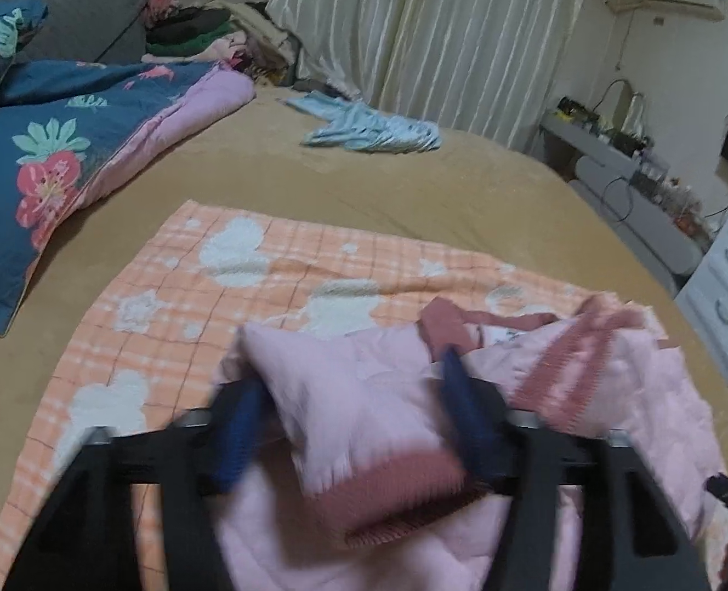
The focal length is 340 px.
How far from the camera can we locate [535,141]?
7.562 ft

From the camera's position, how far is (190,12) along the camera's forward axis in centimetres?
110.3

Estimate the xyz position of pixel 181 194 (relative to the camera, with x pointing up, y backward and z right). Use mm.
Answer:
(167, -494, -310)

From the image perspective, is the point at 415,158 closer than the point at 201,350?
No

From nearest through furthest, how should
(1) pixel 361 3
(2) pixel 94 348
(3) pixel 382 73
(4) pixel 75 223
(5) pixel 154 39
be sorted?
1. (2) pixel 94 348
2. (4) pixel 75 223
3. (5) pixel 154 39
4. (1) pixel 361 3
5. (3) pixel 382 73

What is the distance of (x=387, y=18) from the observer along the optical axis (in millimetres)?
1707

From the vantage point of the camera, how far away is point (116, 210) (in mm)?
426

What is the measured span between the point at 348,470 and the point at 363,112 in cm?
103.7

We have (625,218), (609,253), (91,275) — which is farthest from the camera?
(625,218)

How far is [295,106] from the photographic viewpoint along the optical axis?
104.3 cm

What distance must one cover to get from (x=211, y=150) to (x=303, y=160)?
0.214m

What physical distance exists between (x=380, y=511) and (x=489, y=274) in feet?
1.505

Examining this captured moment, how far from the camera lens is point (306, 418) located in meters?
0.097

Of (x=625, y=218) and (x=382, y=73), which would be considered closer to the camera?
(x=625, y=218)

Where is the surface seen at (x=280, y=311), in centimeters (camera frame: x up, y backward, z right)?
(-1.8, -36.1, -9.1)

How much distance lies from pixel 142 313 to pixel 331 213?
0.338 m

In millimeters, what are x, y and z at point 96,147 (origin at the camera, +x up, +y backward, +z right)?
(215, -354, -404)

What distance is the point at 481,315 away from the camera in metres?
0.399

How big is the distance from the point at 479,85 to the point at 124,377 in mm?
2640

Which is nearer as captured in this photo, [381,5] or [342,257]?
[342,257]

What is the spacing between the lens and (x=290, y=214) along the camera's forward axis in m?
0.517

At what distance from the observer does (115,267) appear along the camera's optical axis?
13.65 inches

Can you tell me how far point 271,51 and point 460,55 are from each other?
4.365 feet
